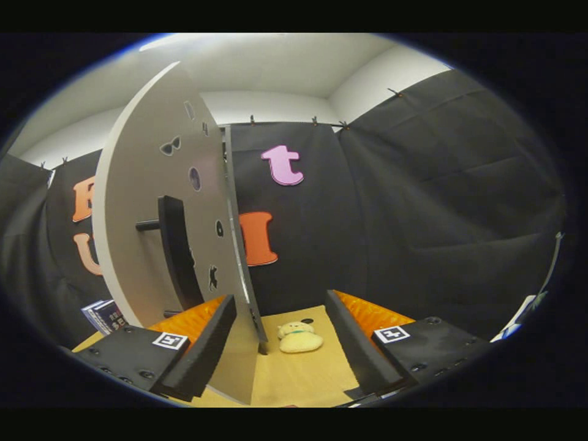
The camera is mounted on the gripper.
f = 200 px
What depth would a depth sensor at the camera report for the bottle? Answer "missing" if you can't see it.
missing
